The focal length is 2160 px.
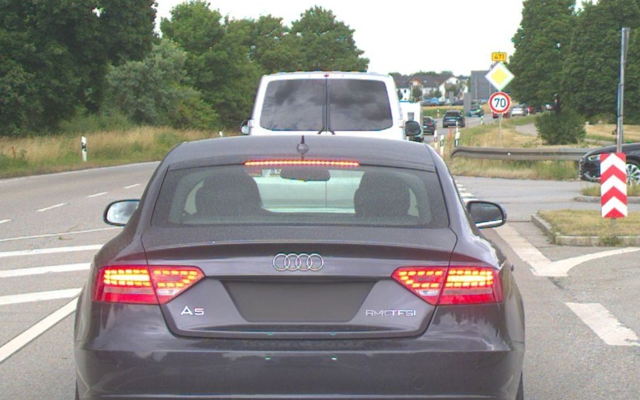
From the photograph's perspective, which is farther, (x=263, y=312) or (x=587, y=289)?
(x=587, y=289)

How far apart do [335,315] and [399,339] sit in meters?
0.26

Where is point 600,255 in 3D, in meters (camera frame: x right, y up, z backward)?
(2.90, -0.57, -22.26)

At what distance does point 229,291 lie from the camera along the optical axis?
791cm

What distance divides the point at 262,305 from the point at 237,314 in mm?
245

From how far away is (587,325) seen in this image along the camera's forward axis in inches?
605

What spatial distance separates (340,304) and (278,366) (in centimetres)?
31

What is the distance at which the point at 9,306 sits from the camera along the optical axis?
55.4 feet

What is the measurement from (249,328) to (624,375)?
5.18m

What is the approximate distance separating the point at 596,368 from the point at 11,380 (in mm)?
3431

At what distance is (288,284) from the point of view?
7822mm

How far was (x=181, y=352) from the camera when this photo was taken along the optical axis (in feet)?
25.8

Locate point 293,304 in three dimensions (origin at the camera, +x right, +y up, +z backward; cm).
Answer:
(-9, -38, -787)

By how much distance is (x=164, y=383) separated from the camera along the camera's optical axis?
25.6ft

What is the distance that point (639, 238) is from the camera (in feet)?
80.6

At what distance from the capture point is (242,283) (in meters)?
7.86

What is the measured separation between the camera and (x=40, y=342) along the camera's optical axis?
1424 centimetres

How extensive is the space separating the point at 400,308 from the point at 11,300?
9920 millimetres

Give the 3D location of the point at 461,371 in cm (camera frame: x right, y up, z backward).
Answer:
(51, -62, -786)
